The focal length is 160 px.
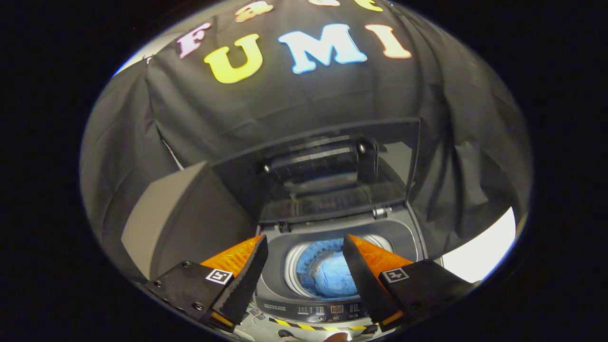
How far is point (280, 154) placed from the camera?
9.50 inches

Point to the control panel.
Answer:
(328, 309)

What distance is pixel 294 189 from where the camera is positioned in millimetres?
288

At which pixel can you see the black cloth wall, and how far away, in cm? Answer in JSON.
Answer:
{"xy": [294, 104], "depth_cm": 66.6}

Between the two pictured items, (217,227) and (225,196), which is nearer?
(217,227)

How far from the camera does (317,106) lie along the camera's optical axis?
666 millimetres

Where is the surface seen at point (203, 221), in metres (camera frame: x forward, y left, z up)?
(0.232, 0.196, -0.093)

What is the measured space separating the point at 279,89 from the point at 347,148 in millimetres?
605

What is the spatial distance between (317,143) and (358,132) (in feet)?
0.219

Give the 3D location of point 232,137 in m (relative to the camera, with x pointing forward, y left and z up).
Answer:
(0.773, 0.427, 0.256)

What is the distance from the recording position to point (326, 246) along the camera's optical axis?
356 millimetres

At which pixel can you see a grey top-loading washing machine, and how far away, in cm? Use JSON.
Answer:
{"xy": [408, 237], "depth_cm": 24.5}

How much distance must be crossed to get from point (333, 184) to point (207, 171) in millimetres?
256

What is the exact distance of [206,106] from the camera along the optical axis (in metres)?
0.627

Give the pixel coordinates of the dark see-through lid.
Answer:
[332,176]

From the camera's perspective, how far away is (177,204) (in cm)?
18.5

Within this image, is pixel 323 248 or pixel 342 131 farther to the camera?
pixel 323 248

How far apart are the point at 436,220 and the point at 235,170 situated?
1163 mm

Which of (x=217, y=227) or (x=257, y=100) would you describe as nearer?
(x=217, y=227)

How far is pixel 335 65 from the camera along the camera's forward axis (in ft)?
1.678

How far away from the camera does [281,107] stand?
680 mm
